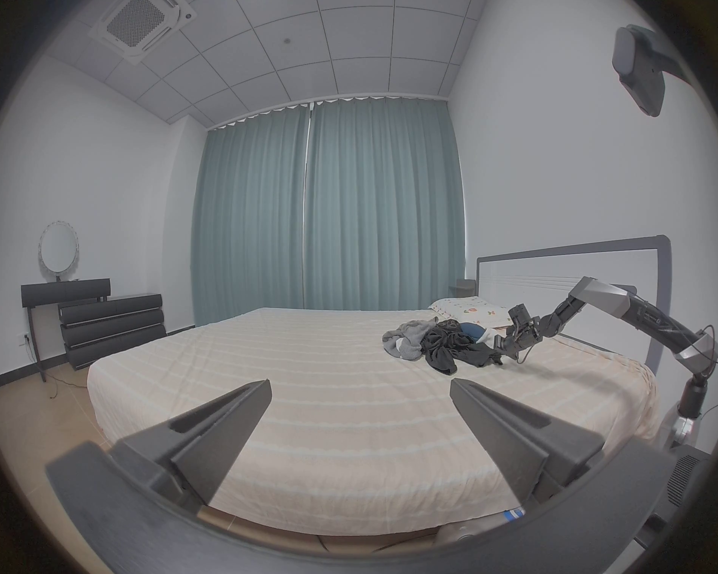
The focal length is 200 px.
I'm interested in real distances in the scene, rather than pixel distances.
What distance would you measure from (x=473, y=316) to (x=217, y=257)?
8.646 ft

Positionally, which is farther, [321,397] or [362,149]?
[362,149]

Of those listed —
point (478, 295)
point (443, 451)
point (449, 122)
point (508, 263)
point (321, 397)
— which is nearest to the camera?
point (443, 451)

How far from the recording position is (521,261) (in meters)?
1.00

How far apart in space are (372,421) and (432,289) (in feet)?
5.81

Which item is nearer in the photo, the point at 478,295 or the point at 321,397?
the point at 321,397

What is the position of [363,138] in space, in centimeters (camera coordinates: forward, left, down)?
(184.1, -4.7, -164.5)

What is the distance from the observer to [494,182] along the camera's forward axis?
4.066 ft

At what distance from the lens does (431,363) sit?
0.61 m

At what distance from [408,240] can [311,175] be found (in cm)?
124.6

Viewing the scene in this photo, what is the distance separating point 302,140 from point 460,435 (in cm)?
266.9

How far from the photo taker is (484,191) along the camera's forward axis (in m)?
1.40

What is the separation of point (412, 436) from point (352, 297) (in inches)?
66.21

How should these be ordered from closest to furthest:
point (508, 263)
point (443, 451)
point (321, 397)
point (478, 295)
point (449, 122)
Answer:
point (443, 451)
point (321, 397)
point (508, 263)
point (478, 295)
point (449, 122)

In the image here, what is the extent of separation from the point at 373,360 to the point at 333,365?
0.15m

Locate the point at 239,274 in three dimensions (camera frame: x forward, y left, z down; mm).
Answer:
(2028, 1367, -146)

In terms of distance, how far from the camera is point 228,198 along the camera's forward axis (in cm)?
197.7

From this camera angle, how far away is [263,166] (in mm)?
1924

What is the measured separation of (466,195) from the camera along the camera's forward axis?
173.0 centimetres

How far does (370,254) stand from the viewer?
193.6cm

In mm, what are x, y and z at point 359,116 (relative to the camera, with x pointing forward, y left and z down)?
(1821, -1, -1981)

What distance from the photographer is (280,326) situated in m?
1.11

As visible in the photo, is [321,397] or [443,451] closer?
[443,451]
